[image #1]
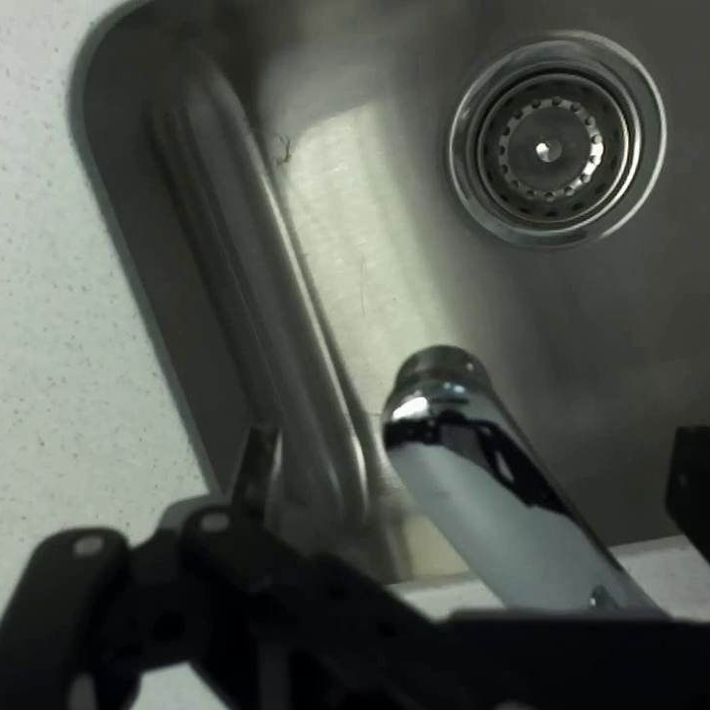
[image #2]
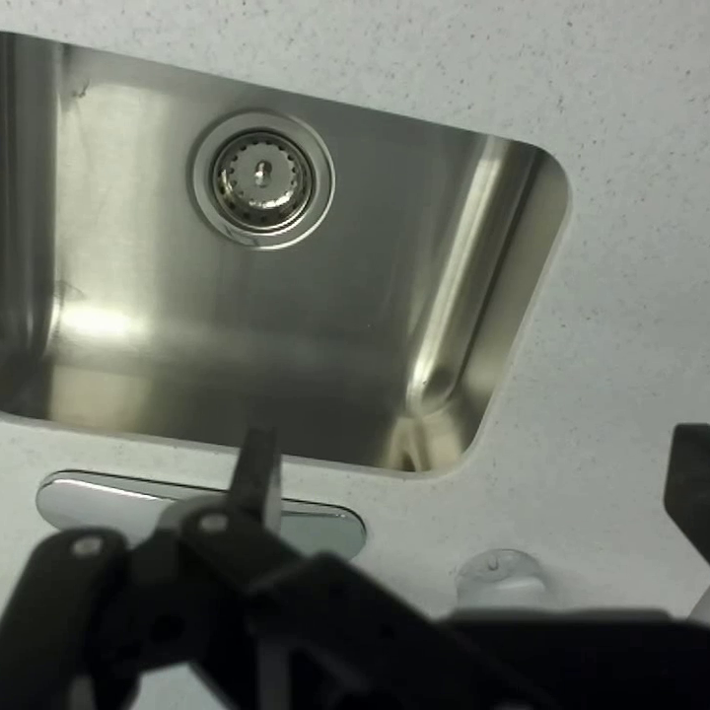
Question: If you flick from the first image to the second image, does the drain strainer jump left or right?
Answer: Left

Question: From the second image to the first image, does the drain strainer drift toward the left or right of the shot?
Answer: Right

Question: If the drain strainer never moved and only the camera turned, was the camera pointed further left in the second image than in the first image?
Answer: No

